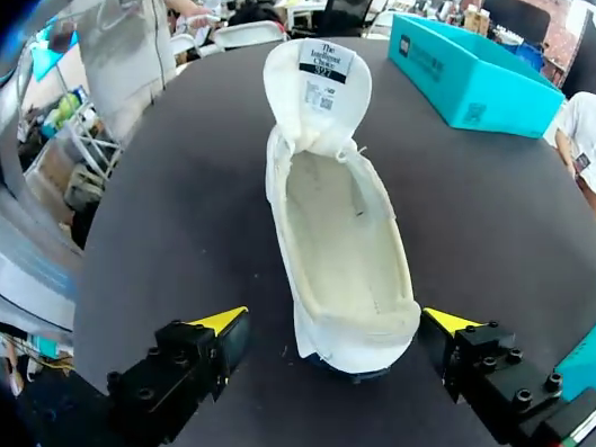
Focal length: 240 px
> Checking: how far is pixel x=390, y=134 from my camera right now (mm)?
319 mm
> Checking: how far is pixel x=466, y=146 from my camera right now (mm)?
296 mm
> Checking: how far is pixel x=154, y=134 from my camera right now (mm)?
406 mm
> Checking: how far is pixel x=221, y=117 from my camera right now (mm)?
391 mm
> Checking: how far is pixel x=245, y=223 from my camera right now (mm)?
263 mm
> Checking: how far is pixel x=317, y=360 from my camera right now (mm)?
181 mm
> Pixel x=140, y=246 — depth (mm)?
266 mm
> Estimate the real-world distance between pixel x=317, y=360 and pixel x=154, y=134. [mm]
492 mm
